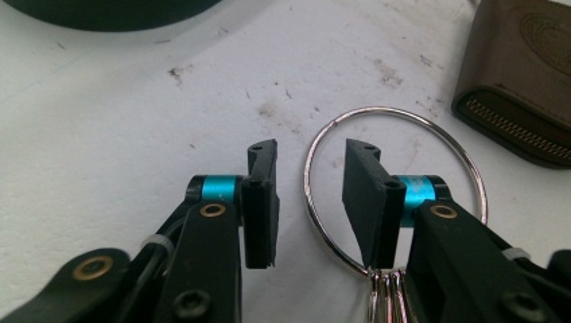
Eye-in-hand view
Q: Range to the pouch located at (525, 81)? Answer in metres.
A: Around 0.139m
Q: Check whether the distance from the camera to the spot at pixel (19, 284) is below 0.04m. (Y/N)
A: N
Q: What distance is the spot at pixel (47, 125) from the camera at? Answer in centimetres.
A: Around 12.2cm
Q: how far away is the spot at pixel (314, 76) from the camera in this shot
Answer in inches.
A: Around 6.2in
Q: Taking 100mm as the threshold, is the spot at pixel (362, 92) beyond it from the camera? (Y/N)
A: Y
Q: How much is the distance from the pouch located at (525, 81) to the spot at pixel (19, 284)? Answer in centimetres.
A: Around 22.2cm
